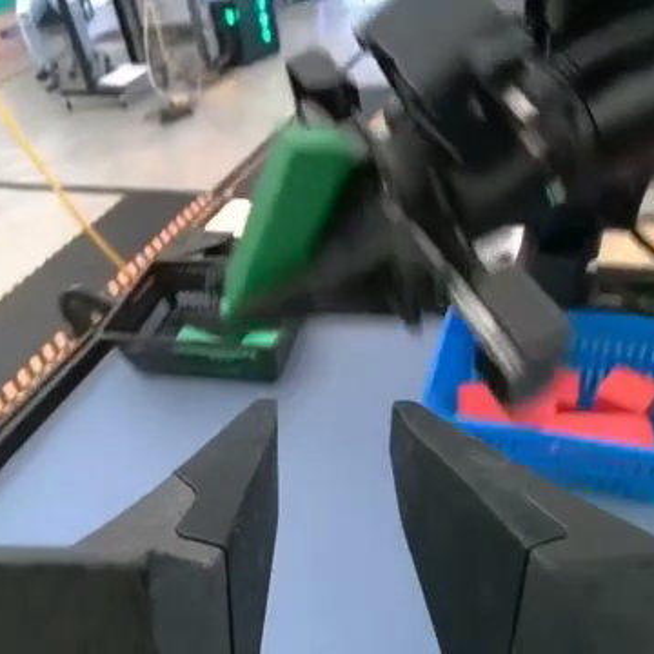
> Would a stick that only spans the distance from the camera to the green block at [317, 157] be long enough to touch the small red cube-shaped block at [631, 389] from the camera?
No.
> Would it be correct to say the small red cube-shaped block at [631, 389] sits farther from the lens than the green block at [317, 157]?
Yes.
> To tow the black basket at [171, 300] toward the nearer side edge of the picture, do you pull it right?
No.
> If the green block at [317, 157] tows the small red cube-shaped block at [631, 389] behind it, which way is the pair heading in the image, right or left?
Left.
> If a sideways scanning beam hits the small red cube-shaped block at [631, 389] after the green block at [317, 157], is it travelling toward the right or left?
Right.
